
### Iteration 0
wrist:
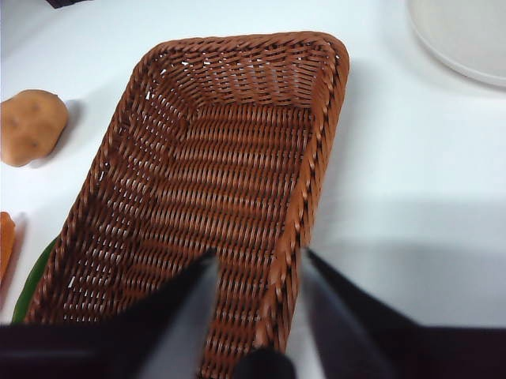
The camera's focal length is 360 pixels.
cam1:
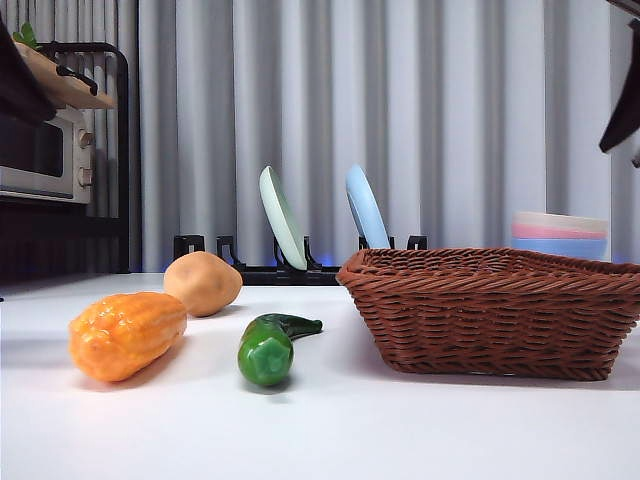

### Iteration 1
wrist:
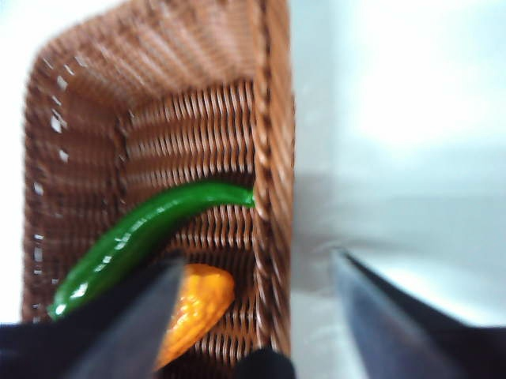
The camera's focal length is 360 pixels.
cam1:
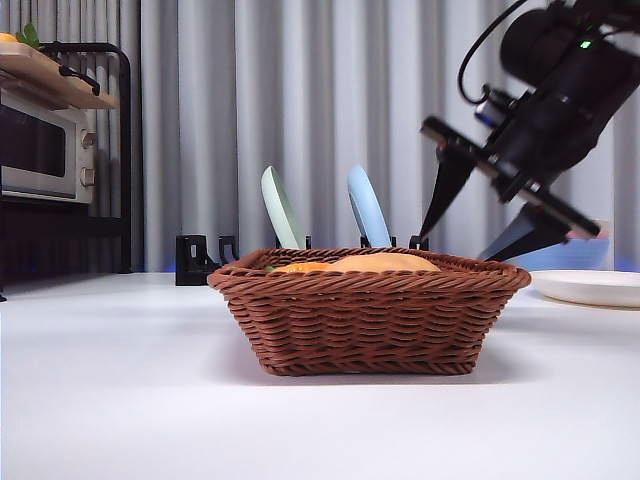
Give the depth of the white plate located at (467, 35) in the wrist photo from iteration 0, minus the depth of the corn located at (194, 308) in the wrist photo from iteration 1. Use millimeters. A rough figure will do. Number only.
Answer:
214
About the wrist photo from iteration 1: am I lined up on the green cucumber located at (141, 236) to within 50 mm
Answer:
no
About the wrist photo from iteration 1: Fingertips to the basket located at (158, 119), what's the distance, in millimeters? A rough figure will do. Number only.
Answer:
162
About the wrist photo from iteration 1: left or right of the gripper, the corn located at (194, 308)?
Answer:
left
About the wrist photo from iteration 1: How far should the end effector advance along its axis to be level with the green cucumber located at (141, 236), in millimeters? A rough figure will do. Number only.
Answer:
79
